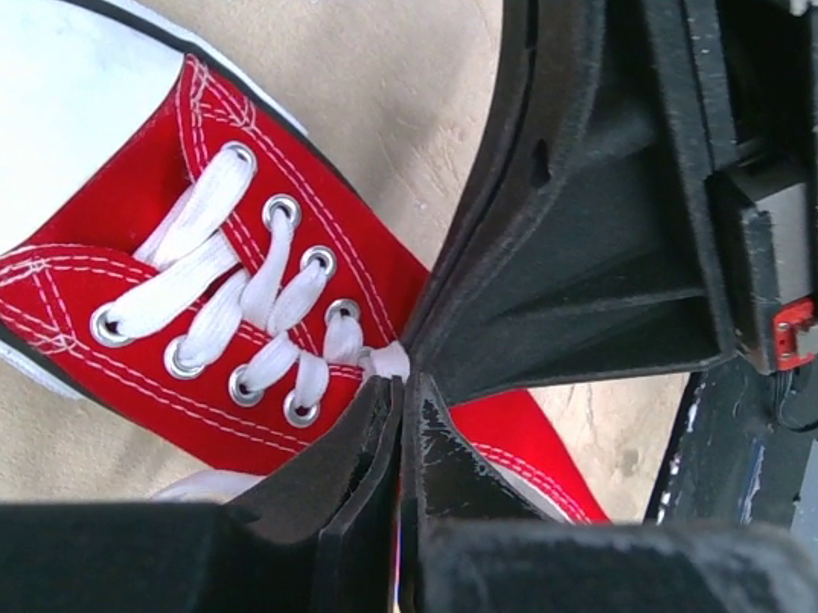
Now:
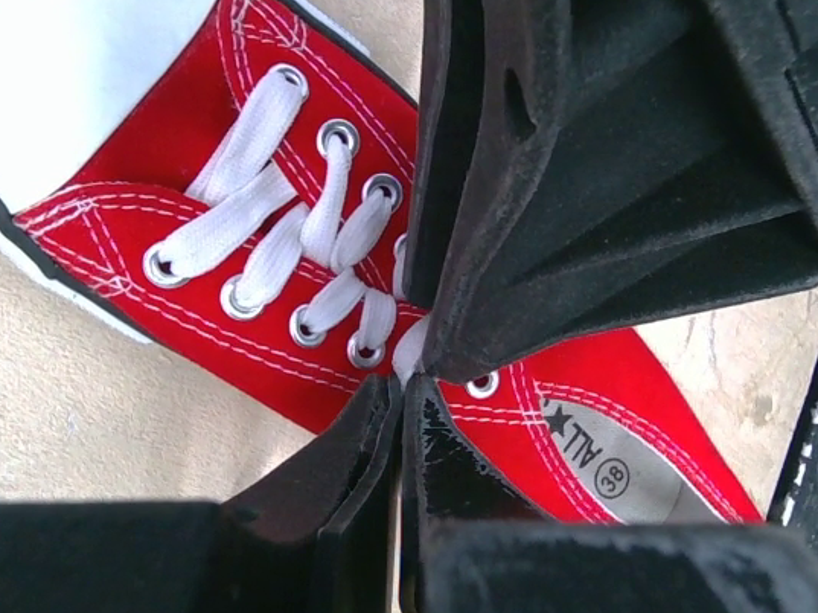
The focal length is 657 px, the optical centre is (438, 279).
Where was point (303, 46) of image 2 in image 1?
[253, 126]
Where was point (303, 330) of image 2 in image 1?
[242, 389]
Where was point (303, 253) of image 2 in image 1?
[244, 317]
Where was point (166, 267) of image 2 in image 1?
[113, 327]
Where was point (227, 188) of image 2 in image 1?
[176, 253]
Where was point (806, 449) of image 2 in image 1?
[665, 497]
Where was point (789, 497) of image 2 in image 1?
hidden
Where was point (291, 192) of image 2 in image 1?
[235, 259]
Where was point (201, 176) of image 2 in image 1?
[151, 241]
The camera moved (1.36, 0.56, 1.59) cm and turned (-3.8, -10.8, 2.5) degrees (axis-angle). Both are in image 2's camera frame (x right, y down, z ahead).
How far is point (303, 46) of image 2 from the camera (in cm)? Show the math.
Match in image 1: (253, 126)
Lens distortion: small
With the camera's turn undone = (253, 126) rotated by (3.8, 10.8, -2.5) degrees = (372, 91)
Parallax in x = 372 − 303 = 69 px
Pixels from centre = 372 − 438 = -66 px
Depth = (focal length × move right − pixels from centre × move ahead) / parallax = (657 × 1.36 − (-66) × 1.59) / 69 = (893.52 − (-104.94)) / 69 = 998.46 / 69 = 14.5 cm
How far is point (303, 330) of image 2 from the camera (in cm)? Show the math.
Match in image 1: (242, 389)
Lens distortion: small
With the camera's turn undone = (242, 389) rotated by (3.8, 10.8, -2.5) degrees = (376, 347)
Parallax in x = 376 − 303 = 73 px
Pixels from centre = 376 − 438 = -62 px
Depth = (focal length × move right − pixels from centre × move ahead) / parallax = (657 × 1.36 − (-62) × 1.59) / 73 = (893.52 − (-98.58)) / 73 = 992.1 / 73 = 13.6 cm
